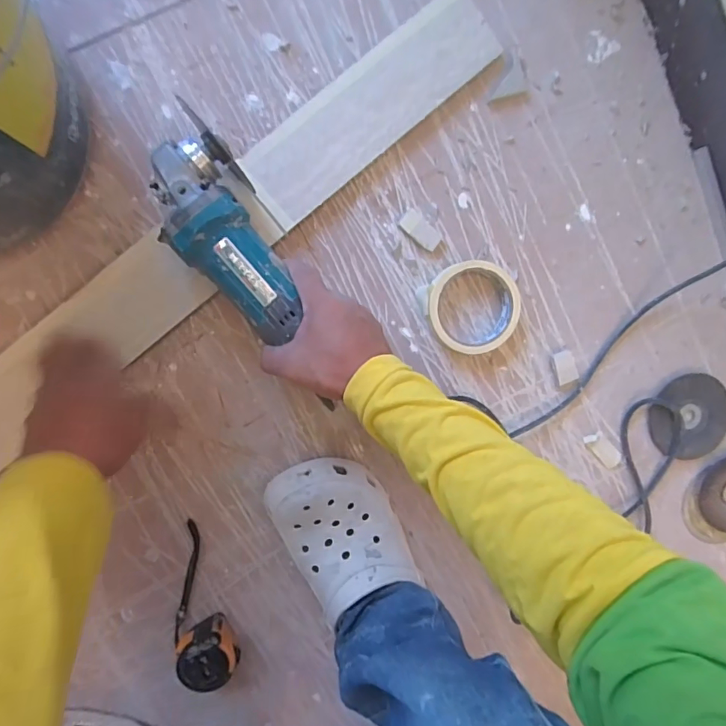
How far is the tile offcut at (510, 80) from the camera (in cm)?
49.8
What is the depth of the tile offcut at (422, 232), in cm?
50.1
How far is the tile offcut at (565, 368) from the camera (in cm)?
53.9
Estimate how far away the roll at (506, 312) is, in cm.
50.6
